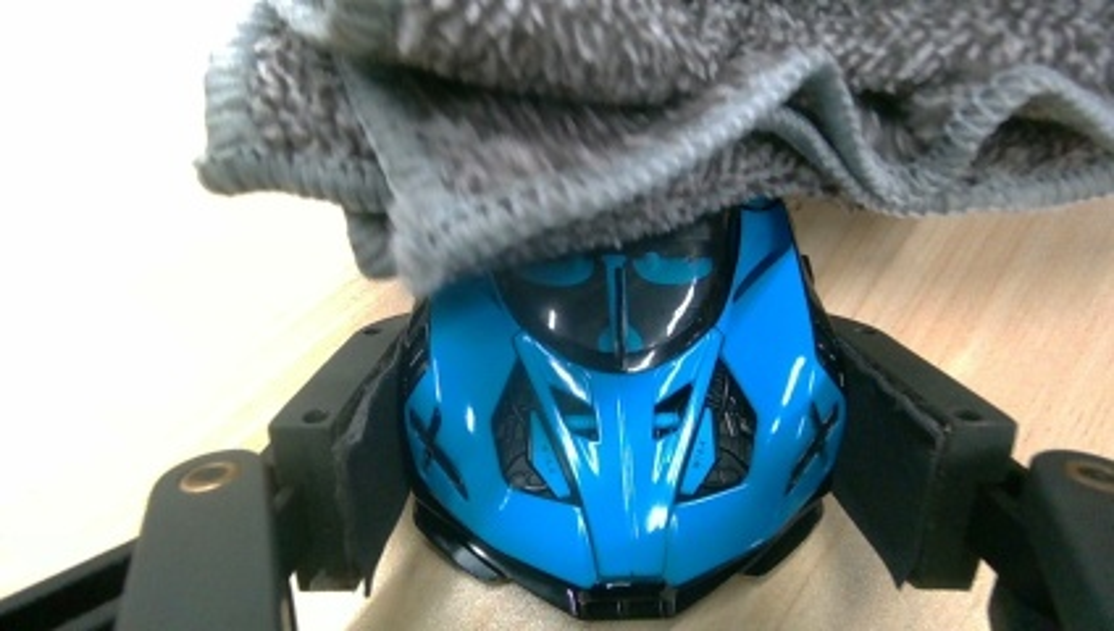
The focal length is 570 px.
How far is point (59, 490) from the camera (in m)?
0.10
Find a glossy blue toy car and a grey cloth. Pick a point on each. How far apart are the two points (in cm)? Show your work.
Glossy blue toy car: pixel (623, 406), depth ≈ 7.7 cm
Grey cloth: pixel (516, 130), depth ≈ 6.4 cm
Offset across the image ≈ 3.6 cm
Depth offset = 7.7 − 6.4 = 1.3 cm
Distance = √(offset across the image² + depth offset²) = √(3.6² + 1.3²) = 3.8 cm
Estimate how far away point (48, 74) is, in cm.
15.5
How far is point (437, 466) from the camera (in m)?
0.08
